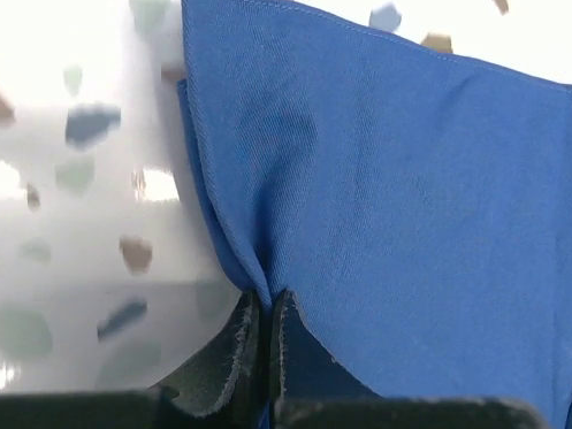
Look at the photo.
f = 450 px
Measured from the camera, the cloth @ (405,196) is 17.0 centimetres away.
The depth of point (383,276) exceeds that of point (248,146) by 2.6 centimetres.
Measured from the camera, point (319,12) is 14.8 centimetres away.
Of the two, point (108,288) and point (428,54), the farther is point (428,54).
